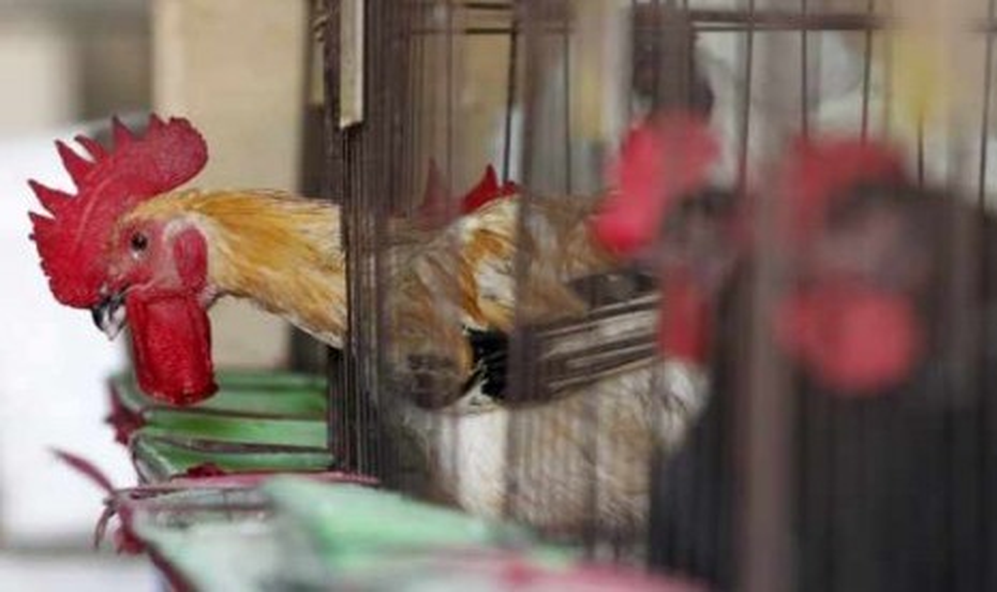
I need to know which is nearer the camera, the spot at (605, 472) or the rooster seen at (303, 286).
spot at (605, 472)
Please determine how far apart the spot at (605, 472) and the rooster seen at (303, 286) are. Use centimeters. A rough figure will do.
39
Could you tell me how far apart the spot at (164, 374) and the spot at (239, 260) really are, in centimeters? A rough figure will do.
8
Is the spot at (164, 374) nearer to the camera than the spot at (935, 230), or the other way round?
spot at (935, 230)
